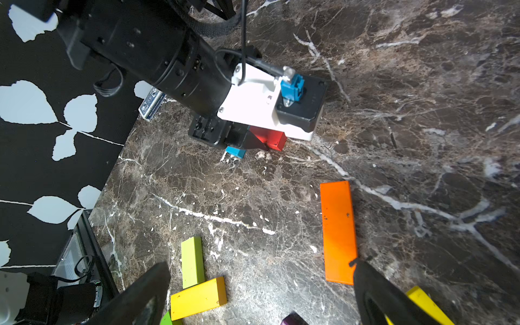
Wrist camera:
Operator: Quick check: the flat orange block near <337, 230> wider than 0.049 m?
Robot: no
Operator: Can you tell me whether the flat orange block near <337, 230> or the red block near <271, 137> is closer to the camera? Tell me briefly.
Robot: the flat orange block
